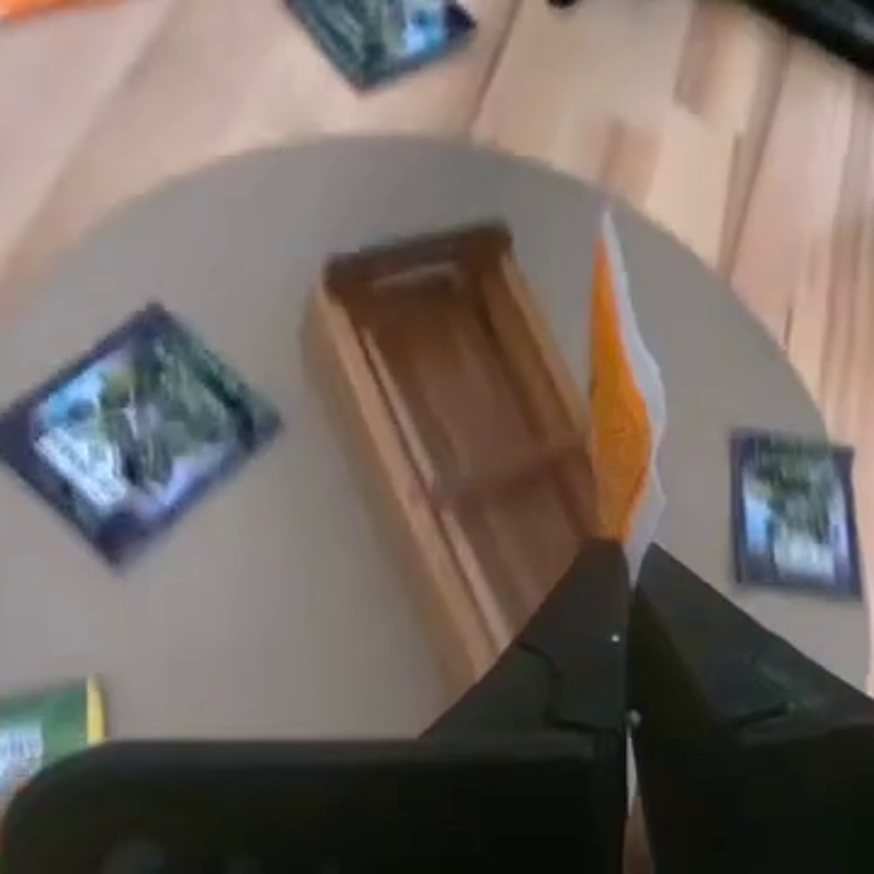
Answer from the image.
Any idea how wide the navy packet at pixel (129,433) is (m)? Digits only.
0.075
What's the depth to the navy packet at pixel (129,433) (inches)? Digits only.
10.8
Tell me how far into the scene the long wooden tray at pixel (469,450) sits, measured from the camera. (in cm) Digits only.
31.4
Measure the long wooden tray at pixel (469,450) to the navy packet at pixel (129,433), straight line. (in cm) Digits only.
12.2
